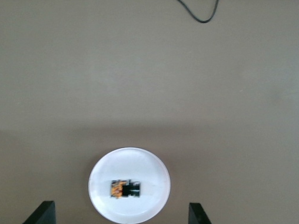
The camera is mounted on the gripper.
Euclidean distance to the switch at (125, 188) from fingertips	35.9 cm
